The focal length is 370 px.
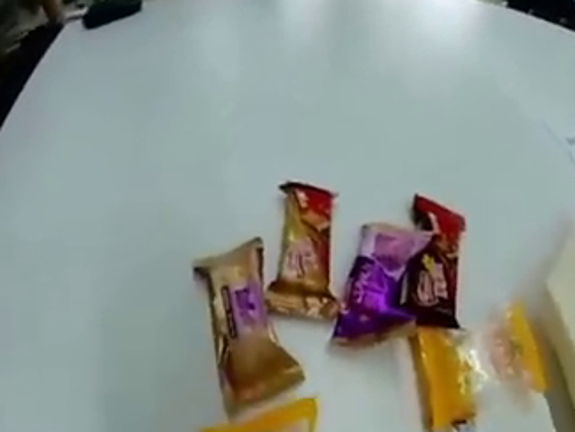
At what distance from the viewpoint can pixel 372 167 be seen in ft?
0.85

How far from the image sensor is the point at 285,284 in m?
0.19

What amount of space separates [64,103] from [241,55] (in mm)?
190

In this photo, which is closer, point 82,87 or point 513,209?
point 513,209

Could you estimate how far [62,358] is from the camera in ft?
0.55

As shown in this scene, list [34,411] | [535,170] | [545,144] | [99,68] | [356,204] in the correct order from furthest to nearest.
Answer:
[99,68]
[545,144]
[535,170]
[356,204]
[34,411]

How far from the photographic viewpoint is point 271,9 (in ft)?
1.55

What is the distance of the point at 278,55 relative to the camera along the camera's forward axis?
37.0cm

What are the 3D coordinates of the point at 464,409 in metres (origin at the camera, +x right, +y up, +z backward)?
(0.086, -0.087, -0.146)

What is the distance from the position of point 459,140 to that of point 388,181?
0.09m

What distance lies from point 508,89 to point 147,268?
41.7 cm

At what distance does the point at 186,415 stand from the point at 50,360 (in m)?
0.09

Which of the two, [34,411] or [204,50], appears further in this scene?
[204,50]

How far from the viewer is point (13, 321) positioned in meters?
0.18

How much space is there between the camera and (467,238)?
0.22 meters

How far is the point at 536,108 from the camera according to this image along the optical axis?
0.35m

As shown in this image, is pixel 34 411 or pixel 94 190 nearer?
pixel 34 411

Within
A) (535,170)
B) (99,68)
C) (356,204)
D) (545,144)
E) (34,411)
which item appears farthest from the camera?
(99,68)

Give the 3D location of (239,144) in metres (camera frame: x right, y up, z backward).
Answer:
(-0.034, 0.054, -0.273)

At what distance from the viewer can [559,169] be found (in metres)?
0.28

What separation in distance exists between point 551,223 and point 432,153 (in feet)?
0.36

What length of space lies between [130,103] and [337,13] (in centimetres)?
31.4

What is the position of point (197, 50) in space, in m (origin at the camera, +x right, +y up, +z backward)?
(-0.097, 0.190, -0.384)
